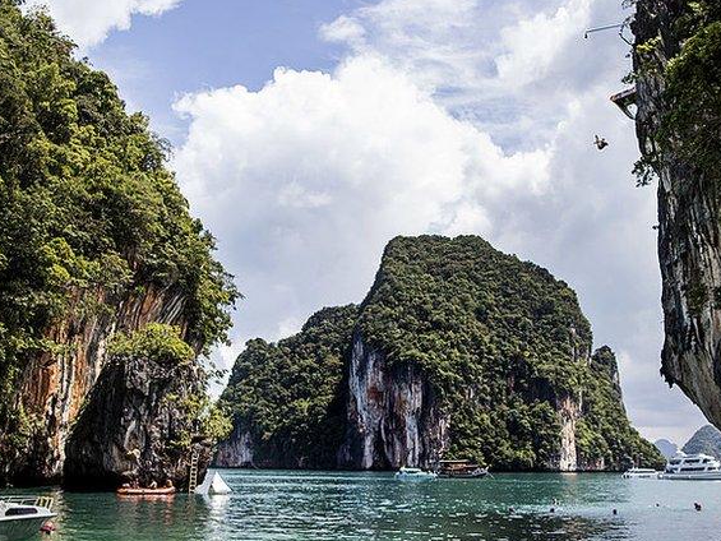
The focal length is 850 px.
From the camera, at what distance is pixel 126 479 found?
38.5m

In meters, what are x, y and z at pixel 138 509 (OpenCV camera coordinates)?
(-7.66, 8.25, 29.70)

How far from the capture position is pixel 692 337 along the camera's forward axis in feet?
79.0

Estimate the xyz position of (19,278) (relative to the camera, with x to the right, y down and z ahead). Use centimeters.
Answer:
(-1371, 32, 3450)

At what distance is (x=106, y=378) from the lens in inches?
1533

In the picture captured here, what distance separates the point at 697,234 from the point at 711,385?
502 centimetres

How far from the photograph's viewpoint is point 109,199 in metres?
41.6

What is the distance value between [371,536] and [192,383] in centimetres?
2060

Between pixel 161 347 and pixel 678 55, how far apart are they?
27711 mm

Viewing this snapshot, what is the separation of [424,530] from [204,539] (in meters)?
7.23

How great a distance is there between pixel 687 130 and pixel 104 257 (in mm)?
29738

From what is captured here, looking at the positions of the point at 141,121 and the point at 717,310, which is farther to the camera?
the point at 141,121

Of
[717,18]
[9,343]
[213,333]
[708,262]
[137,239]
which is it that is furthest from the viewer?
[213,333]

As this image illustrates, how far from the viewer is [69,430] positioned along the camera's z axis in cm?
3909

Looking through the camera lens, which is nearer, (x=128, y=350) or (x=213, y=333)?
(x=128, y=350)

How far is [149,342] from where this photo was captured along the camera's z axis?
1564 inches

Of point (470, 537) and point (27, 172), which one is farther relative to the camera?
point (27, 172)

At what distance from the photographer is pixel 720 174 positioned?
1636cm

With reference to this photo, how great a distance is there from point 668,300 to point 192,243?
27581mm

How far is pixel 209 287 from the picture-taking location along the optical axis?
163 feet

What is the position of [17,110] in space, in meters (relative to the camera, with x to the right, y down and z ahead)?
(-14.78, -6.91, 36.71)

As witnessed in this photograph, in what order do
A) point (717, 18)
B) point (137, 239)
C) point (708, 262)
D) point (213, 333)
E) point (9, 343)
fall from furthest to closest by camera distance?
point (213, 333), point (137, 239), point (9, 343), point (708, 262), point (717, 18)

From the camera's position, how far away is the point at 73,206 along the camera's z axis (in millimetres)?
38269
